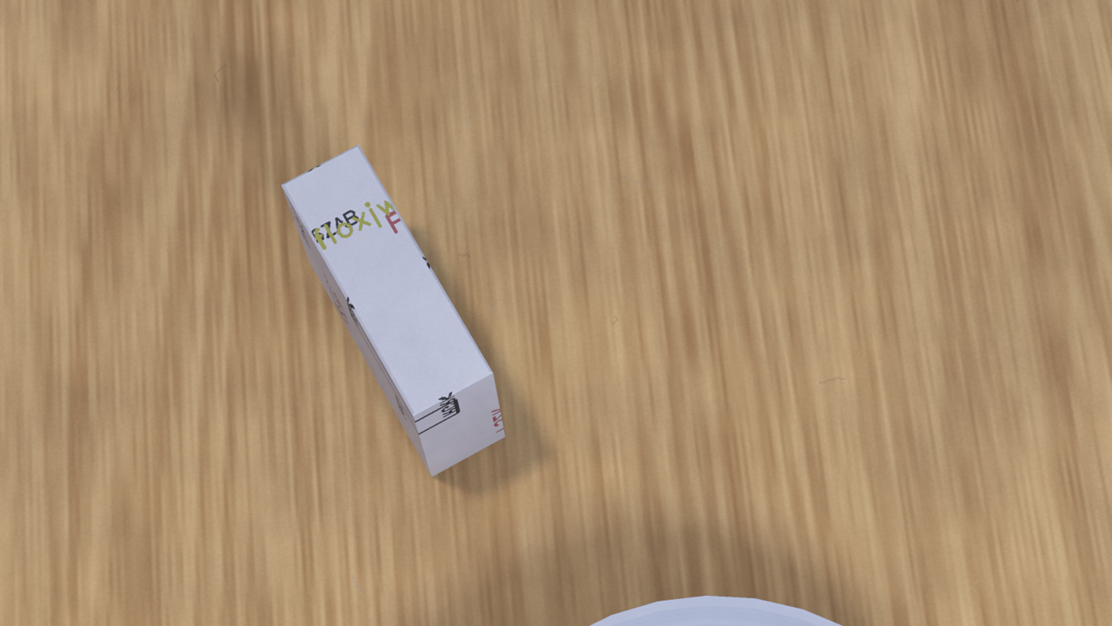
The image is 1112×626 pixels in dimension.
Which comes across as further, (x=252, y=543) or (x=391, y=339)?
(x=252, y=543)

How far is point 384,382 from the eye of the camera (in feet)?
2.503

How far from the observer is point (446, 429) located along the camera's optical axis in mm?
745

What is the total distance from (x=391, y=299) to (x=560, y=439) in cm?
8.7

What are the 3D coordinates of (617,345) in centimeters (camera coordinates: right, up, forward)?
(2.1, -1.1, 79.3)

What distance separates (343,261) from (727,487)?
14.7cm

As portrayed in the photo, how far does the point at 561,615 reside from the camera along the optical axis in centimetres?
76.2

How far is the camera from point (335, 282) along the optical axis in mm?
738

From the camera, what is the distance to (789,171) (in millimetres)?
812

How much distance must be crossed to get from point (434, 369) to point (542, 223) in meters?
0.105

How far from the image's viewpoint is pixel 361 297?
731mm

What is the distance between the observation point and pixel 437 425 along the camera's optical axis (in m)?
0.736

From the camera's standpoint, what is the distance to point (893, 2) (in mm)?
833

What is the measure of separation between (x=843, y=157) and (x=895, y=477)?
11.4cm

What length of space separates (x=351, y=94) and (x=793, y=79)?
0.154m

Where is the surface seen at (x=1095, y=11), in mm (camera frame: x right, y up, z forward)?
(188, 105, 829)

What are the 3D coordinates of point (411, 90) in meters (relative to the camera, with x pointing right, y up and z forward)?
(-0.050, 0.077, 0.828)

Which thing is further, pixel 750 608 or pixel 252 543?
pixel 252 543

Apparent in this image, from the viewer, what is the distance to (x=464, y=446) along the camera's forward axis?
768 millimetres
